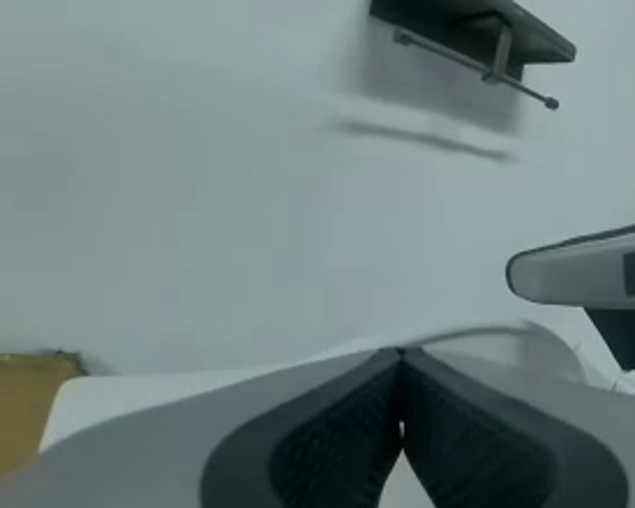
Question: Tell me if the spot at (x=349, y=165) is nearer to the camera than 870 millimeters.
Answer: yes

Question: Tell me if the spot at (x=241, y=340) is nearer to the camera than 700 millimeters.
Answer: yes

Question: Tell me if the spot at (x=370, y=296) is nearer to the camera than 200 millimeters.
Answer: no

Question: Tell me if the spot at (x=349, y=176) is nearer to the camera than 600 millimeters.
Answer: yes

Question: Tell me if the spot at (x=516, y=393) is nearer to the camera than 200 millimeters.
Answer: yes

